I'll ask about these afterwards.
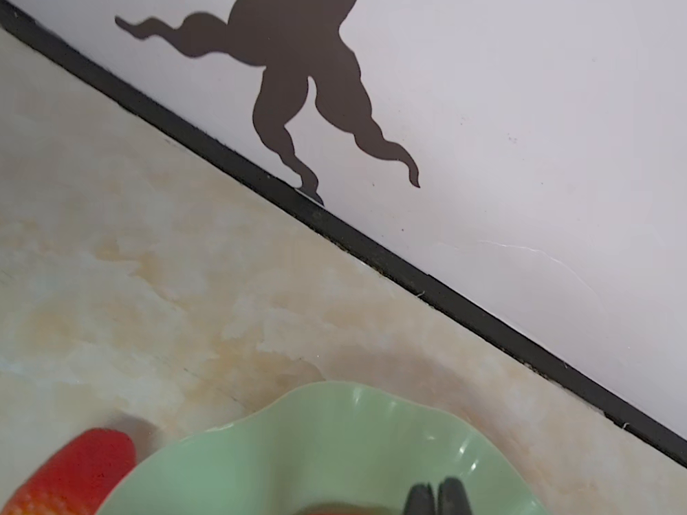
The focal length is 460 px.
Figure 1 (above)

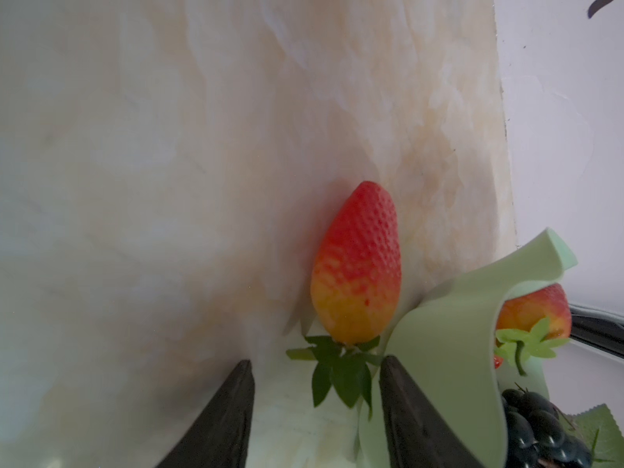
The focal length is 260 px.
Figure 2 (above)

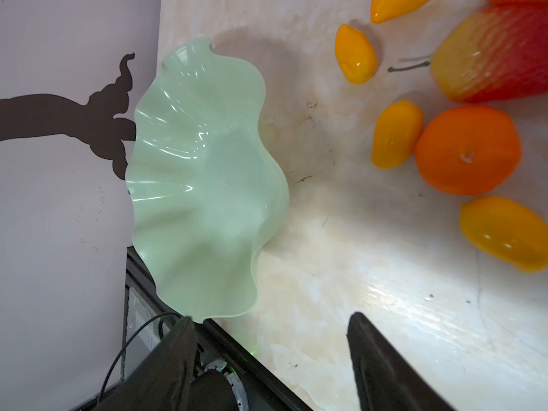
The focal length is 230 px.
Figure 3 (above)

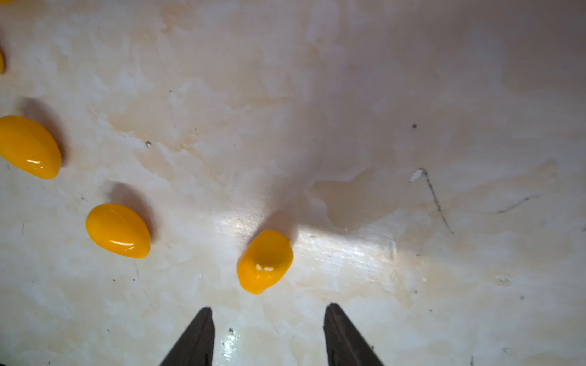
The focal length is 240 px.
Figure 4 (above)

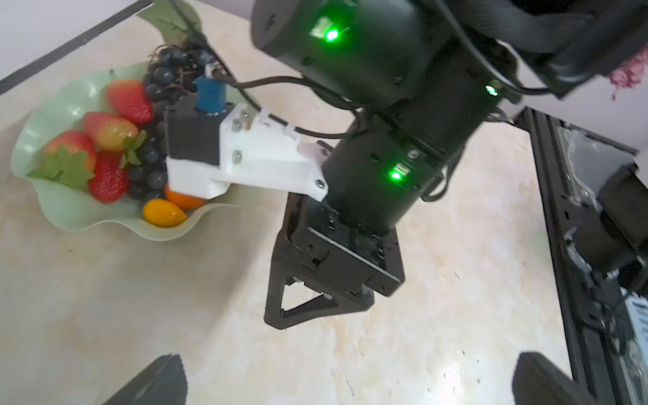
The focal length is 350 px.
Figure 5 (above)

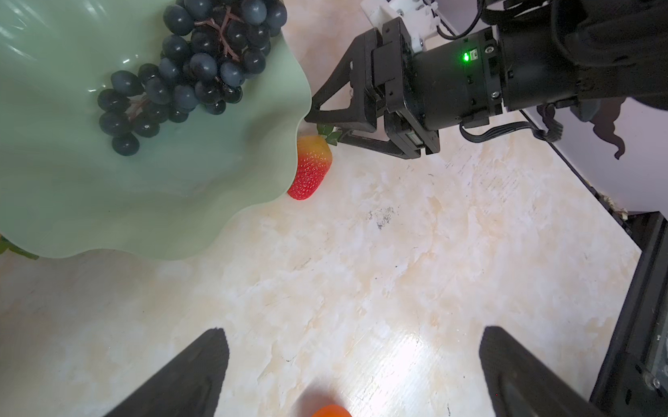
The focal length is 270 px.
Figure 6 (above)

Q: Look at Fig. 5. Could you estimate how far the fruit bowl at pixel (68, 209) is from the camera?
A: 0.31 meters
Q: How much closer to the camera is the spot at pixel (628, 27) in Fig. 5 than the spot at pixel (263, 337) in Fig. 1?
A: 0.18 meters
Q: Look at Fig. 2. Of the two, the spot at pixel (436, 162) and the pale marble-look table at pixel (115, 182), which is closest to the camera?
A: The pale marble-look table at pixel (115, 182)
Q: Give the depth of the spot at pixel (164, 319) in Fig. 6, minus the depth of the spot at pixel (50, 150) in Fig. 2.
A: 0.17 meters
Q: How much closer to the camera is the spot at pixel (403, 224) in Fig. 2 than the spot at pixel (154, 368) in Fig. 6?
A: 0.07 meters
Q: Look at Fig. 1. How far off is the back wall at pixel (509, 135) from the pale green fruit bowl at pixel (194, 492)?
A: 0.26 meters
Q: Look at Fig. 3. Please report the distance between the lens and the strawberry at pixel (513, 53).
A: 0.10 meters
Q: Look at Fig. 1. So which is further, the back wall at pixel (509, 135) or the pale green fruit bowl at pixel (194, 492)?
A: The back wall
